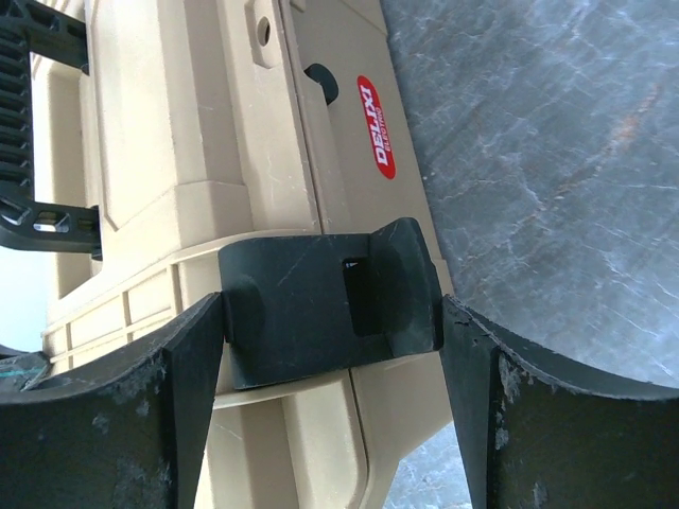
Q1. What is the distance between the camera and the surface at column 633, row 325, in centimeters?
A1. 24.2

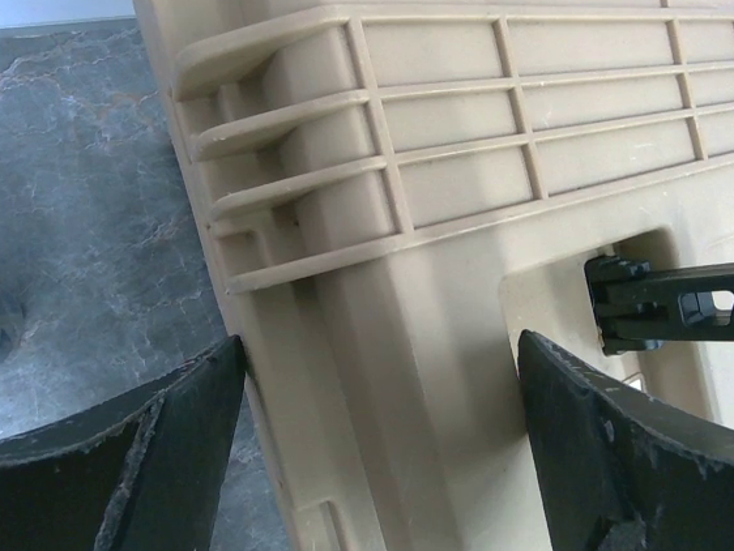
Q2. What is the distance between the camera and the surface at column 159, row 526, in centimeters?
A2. 9.3

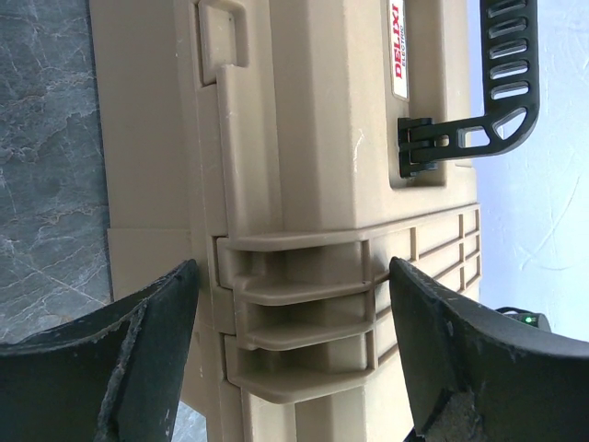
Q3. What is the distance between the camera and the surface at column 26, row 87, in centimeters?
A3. 23.2

